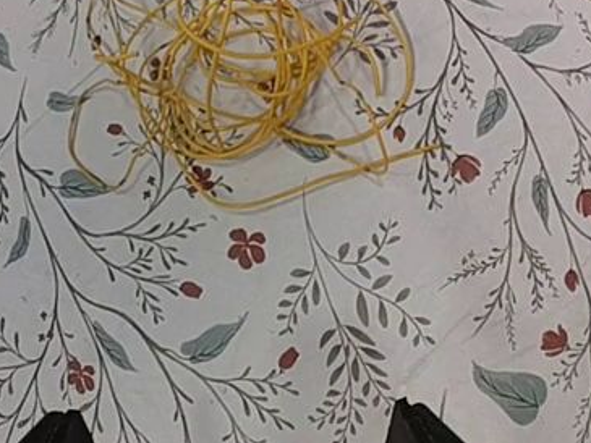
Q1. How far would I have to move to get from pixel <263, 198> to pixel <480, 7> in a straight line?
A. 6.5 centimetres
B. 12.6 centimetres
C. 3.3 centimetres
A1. B.

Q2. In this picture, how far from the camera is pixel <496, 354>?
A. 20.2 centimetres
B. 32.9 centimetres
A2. A.

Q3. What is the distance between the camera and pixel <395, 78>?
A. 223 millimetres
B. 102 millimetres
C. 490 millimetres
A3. A.

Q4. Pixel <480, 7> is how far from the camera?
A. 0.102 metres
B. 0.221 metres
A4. B.

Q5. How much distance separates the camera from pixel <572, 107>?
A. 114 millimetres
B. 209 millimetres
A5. B.

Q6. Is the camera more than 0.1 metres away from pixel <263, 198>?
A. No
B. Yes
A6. B.

